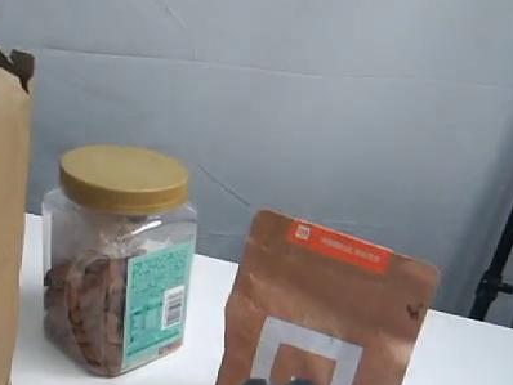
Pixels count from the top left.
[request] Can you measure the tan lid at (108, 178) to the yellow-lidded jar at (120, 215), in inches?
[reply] about 1.1 in
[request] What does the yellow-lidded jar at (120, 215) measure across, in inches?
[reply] about 4.6 in
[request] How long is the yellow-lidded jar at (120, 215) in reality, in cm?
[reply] about 18.7 cm
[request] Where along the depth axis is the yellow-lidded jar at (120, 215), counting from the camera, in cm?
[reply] about 46.5 cm
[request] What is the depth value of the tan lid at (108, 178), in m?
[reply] about 0.467 m
